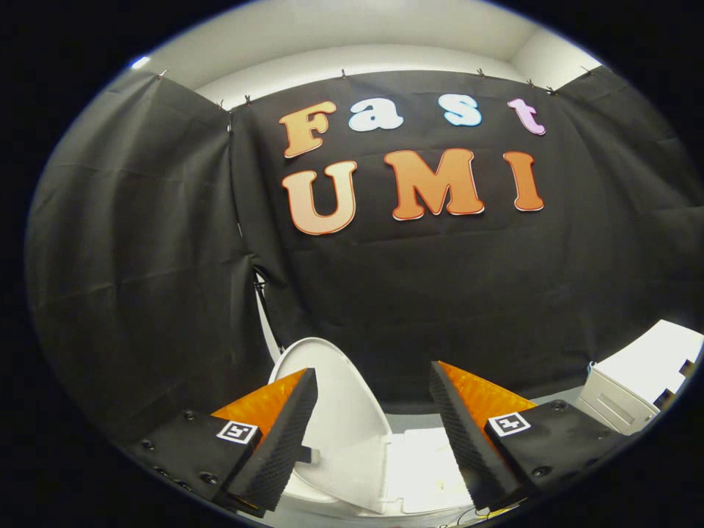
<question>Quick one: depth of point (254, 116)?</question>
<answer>Roughly 1.020 meters.</answer>
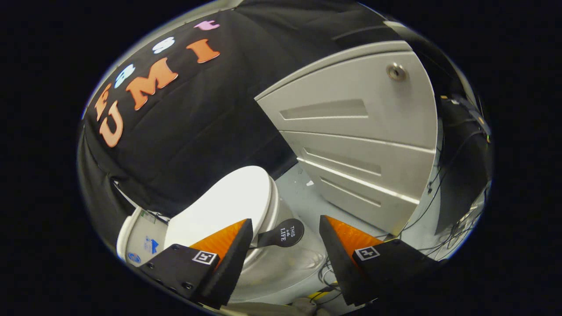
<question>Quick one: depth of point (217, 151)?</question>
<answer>Roughly 0.961 meters.</answer>
